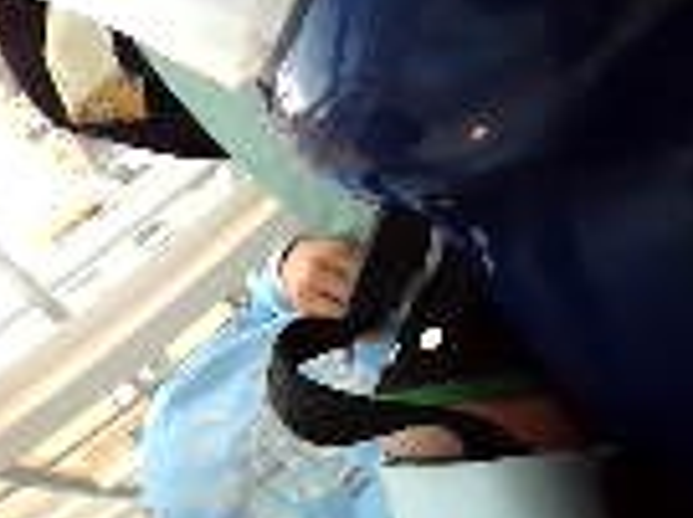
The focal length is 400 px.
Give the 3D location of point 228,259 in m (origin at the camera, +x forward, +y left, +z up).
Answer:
(1.635, 0.482, -0.010)

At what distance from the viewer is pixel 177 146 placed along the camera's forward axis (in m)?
0.686

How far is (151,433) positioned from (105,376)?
1088 mm

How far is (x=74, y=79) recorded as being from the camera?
52.2 cm

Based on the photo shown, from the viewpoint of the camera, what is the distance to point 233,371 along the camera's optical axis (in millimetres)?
498

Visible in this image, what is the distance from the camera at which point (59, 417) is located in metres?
1.278

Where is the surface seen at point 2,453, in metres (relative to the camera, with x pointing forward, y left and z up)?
(1.128, 1.208, -0.876)

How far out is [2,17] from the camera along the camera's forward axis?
0.444 meters

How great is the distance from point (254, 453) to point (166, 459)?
0.131 metres

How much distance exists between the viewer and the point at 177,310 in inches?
59.07

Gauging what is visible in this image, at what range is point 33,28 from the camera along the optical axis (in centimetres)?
48.5

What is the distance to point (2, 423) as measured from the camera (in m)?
1.120

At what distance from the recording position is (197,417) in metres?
0.483

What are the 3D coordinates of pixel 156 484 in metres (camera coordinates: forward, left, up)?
(0.470, 0.221, -0.316)
